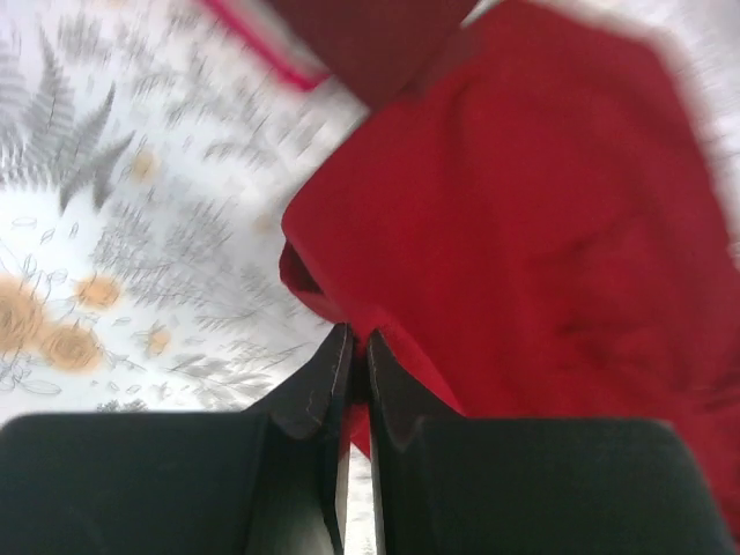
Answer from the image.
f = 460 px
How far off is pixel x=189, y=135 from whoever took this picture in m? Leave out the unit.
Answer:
0.271
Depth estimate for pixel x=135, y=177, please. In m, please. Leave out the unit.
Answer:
0.268
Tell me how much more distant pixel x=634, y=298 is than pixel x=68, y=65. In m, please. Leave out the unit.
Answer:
0.081
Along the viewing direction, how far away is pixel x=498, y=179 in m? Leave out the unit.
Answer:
0.306
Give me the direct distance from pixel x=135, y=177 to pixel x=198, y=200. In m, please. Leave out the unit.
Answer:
0.038
